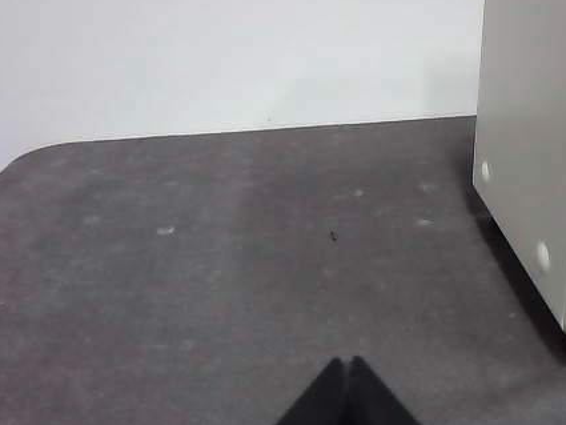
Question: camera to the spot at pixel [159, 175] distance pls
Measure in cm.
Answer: 63.7

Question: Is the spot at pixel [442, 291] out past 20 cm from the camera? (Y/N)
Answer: Y.

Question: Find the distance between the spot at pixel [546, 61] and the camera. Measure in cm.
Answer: 30.7

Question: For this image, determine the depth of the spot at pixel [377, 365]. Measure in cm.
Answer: 34.5

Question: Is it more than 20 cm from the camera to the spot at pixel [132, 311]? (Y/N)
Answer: Y.

